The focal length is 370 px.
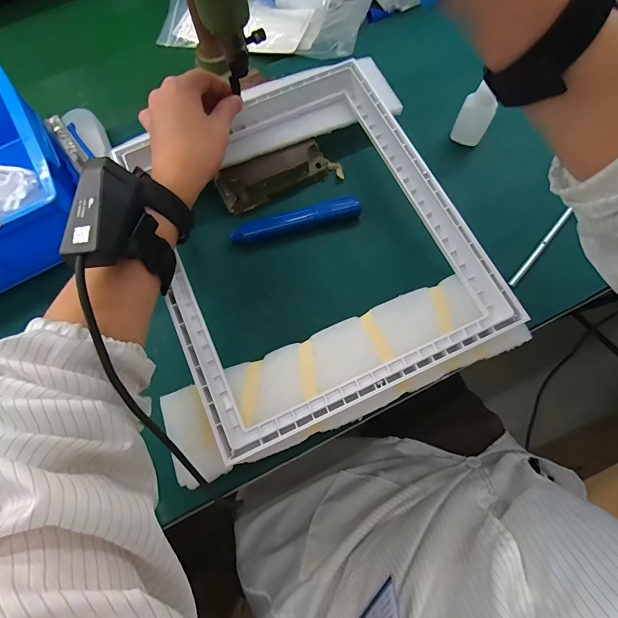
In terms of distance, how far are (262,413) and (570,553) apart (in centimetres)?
23.6

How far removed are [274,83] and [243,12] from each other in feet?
0.346

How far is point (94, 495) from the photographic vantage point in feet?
0.598

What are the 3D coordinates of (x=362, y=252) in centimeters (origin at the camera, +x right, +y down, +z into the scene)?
(5.9, -6.2, 40.5)

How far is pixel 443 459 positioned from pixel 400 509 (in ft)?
0.371

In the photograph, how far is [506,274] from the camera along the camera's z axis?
41.5cm

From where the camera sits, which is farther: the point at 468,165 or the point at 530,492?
the point at 468,165

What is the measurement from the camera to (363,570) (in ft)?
1.280

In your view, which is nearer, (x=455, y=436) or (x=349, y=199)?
(x=349, y=199)

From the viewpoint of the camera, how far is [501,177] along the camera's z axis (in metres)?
0.418

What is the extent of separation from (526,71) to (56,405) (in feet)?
1.021

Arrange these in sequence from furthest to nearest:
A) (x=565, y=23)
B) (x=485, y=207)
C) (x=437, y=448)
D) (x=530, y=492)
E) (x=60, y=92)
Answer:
(x=60, y=92) → (x=437, y=448) → (x=485, y=207) → (x=530, y=492) → (x=565, y=23)

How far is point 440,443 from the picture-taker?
54.4cm

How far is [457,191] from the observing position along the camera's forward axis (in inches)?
17.87

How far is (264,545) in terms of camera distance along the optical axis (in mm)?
505

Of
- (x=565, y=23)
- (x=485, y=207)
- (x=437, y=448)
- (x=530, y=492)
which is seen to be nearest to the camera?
(x=565, y=23)

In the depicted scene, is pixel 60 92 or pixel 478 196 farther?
pixel 60 92

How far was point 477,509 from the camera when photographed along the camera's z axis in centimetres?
39.7

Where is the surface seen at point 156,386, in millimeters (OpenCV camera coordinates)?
(-140, 71, 335)

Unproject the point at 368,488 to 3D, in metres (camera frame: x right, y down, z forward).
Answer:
(0.079, 0.238, 0.485)

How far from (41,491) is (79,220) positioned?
151mm

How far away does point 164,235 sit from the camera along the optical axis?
0.946 feet

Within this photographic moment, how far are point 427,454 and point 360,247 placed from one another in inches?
12.45
